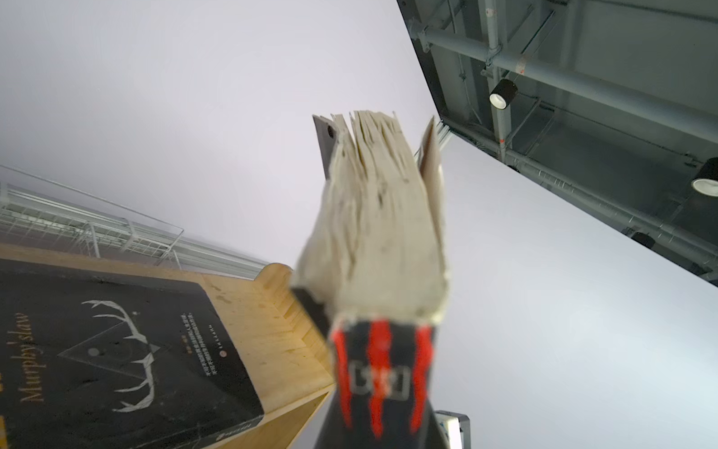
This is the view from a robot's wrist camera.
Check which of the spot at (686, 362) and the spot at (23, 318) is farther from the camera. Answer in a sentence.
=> The more distant is the spot at (686, 362).
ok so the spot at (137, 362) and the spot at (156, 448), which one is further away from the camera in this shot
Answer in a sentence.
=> The spot at (137, 362) is further.
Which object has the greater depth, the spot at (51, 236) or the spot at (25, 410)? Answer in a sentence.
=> The spot at (51, 236) is deeper.
